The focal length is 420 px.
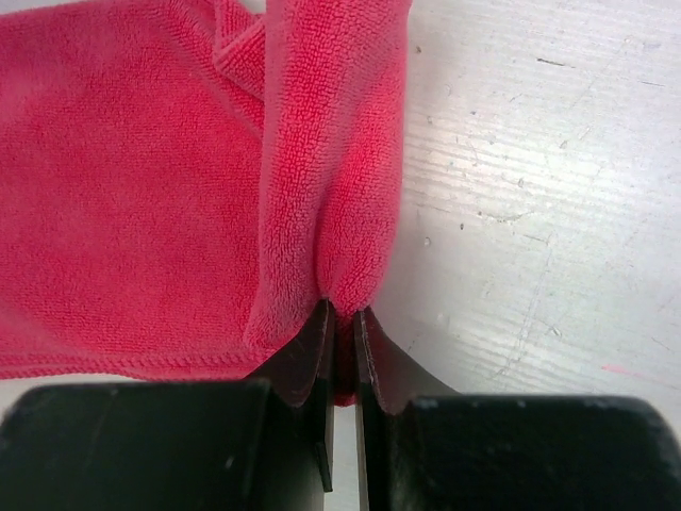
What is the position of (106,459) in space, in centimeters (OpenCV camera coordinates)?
(-1.8, 1.4, 3.0)

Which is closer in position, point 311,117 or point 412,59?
point 311,117

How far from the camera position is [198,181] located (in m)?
0.167

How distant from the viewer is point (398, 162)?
0.140 metres

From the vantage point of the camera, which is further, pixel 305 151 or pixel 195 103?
pixel 195 103

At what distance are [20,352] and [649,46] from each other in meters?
0.271

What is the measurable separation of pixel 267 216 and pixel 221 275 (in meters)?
0.044

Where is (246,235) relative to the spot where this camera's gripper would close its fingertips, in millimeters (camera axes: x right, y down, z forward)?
(-39, -28, 15)

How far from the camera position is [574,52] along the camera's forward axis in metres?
0.149

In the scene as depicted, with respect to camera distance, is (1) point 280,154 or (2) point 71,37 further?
(2) point 71,37

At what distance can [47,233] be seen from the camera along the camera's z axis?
177 millimetres

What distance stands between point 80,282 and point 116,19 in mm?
106

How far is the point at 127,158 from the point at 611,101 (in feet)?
0.613

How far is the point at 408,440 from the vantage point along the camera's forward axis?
0.038 meters

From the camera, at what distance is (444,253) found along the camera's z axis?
162 mm

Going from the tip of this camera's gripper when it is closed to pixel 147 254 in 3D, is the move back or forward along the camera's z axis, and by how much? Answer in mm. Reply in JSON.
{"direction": "forward", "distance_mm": 23}

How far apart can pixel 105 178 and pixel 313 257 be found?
10.1cm

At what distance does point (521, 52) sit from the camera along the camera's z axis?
0.151m

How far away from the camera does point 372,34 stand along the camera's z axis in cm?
12.4

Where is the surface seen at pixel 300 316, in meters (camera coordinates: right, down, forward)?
(-0.017, 0.019, 0.144)

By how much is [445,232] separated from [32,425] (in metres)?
0.145

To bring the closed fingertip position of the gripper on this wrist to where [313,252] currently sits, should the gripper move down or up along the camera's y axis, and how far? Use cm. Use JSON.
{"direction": "up", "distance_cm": 2.1}

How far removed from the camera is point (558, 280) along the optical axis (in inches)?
6.18

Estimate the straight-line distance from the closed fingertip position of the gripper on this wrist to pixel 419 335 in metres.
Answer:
0.036

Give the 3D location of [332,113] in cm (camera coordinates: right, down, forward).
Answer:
(-0.5, -4.5, 12.8)
